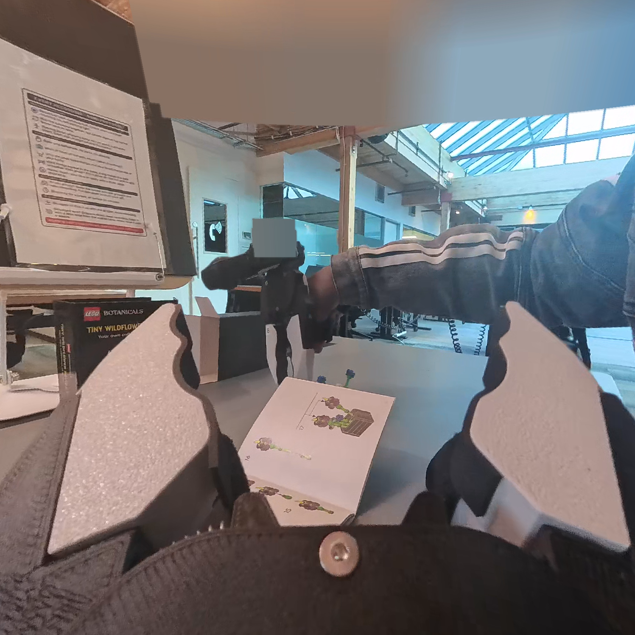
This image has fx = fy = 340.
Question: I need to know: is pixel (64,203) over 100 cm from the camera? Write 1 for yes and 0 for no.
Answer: 0

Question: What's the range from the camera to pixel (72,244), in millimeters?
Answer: Maybe 482 mm.

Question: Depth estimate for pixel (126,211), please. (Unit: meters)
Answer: Around 0.541 m.

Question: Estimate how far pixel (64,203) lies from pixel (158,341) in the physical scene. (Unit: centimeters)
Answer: Somewhere around 50.2 cm.

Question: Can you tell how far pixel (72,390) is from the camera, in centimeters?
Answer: 40.3 cm from the camera.

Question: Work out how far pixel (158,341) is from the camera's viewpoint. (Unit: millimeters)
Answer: I'd say 103 mm.

